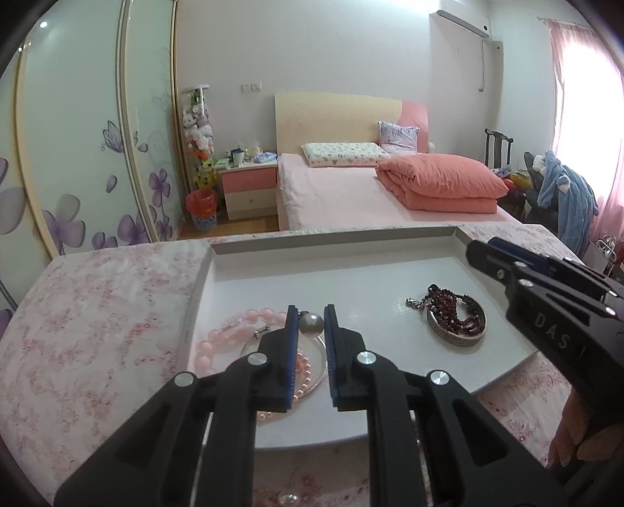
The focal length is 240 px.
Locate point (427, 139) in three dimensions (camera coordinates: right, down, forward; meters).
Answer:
(1.199, -1.190, 2.059)

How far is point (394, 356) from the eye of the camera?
18.0 centimetres

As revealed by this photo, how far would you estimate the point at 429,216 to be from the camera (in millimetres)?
1112

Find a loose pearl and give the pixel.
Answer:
[289, 499]

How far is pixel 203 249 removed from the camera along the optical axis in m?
0.314

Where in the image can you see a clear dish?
(318, 367)

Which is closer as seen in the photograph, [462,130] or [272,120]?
[272,120]

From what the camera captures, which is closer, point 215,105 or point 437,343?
point 437,343

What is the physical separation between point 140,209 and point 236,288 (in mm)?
1457

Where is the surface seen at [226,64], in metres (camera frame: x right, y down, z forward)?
(-0.738, -1.652, 1.499)

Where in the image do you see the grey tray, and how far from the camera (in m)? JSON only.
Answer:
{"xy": [332, 239], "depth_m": 0.281}

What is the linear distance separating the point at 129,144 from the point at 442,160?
182.9 centimetres

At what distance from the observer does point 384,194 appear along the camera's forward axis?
4.275ft

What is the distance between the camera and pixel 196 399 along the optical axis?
0.059 m

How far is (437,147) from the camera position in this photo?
87.32 inches

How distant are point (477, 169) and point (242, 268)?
4.671 ft

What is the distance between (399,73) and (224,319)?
8.415ft

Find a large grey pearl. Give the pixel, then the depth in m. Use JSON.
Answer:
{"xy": [311, 325], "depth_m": 0.118}

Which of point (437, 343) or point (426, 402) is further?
point (437, 343)

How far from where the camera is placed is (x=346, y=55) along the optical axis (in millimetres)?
1603

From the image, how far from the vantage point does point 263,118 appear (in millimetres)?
1858
